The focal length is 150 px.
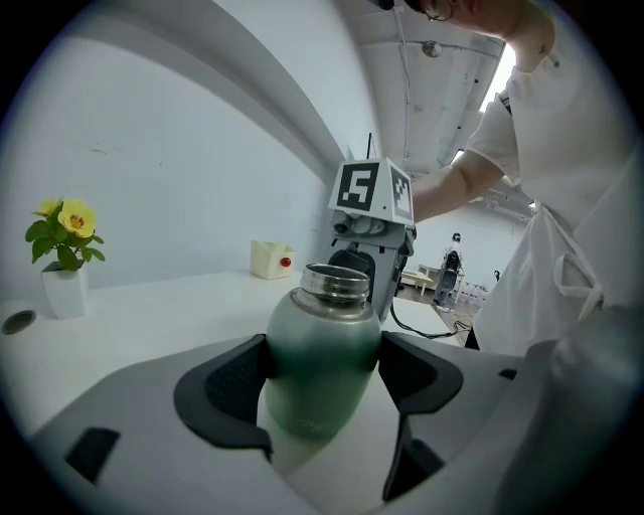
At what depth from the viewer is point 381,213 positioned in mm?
139

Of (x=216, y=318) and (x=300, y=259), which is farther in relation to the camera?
(x=300, y=259)

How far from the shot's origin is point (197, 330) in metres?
0.154

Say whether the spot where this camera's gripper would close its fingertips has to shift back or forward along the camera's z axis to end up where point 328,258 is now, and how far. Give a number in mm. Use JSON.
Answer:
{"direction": "forward", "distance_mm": 108}

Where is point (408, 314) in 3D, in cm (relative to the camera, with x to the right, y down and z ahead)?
(21.6, 14.4, 34.2)

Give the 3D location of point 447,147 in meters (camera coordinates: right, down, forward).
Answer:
(2.596, -2.303, 2.200)

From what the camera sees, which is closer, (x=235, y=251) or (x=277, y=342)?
(x=277, y=342)

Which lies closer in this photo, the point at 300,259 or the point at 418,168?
the point at 300,259

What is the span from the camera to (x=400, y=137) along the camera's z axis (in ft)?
7.410

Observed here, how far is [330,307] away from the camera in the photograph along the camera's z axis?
0.273ft

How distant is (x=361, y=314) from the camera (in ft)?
0.291

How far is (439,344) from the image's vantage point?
0.070 meters

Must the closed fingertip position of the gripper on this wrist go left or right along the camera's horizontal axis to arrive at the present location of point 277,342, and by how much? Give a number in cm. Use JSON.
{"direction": "left", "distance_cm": 3.6}

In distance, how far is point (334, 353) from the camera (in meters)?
0.076

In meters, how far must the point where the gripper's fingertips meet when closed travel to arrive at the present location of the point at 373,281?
0.077

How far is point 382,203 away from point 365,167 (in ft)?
0.153

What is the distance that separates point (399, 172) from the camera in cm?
14.5

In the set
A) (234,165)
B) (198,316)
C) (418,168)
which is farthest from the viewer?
(418,168)

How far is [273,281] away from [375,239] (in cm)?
35.2

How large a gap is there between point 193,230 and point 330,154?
919mm

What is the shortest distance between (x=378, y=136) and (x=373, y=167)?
281.5cm

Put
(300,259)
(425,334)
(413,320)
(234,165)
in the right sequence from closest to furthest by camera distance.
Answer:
1. (425,334)
2. (413,320)
3. (234,165)
4. (300,259)

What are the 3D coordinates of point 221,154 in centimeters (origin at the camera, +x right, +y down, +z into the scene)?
(-33.4, -34.3, 39.1)

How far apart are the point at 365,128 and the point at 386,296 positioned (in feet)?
6.009

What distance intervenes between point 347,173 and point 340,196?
2.9 cm

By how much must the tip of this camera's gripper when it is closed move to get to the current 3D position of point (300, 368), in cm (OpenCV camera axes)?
(-2.1, 1.1, -3.4)

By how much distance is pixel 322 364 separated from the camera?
7.5cm
